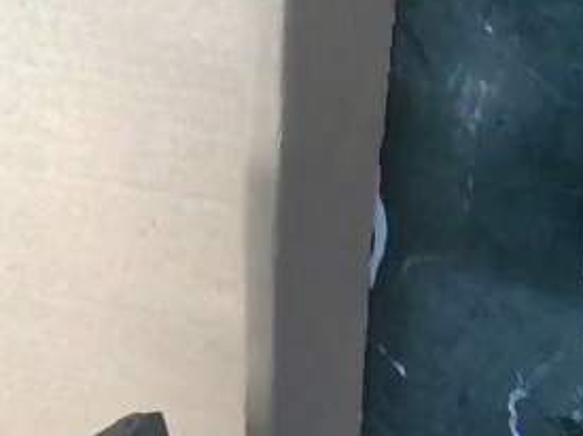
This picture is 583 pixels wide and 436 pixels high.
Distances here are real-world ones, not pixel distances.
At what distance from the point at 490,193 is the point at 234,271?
0.194 feet

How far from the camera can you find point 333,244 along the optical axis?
0.16 metres

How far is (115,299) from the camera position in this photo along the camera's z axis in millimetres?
217

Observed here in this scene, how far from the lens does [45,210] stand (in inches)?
8.38

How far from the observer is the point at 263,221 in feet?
0.43

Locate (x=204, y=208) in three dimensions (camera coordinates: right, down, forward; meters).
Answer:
(-0.018, -0.002, 0.199)

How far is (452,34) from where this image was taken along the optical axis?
0.17 metres

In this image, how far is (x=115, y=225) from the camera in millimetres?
208

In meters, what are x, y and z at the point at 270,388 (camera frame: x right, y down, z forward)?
(-0.003, 0.026, 0.140)

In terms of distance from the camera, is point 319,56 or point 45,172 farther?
point 45,172

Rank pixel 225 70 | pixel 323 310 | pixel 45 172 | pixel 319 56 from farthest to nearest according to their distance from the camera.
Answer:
pixel 45 172 > pixel 225 70 > pixel 323 310 > pixel 319 56

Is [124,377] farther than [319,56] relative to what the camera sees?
Yes

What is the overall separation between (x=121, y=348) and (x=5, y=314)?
0.102 ft

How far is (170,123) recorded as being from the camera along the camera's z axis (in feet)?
0.64

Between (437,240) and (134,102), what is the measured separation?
0.222ft

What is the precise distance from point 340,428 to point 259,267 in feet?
0.22

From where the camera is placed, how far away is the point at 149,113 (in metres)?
0.20

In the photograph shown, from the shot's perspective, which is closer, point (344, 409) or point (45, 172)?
point (344, 409)

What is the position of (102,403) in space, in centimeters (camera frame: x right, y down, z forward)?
(-4.6, 4.6, 23.1)

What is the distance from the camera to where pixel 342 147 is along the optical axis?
0.510 feet

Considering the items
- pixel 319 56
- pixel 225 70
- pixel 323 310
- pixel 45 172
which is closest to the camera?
pixel 319 56

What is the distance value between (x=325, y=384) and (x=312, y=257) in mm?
32

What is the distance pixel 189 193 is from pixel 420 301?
0.05 meters
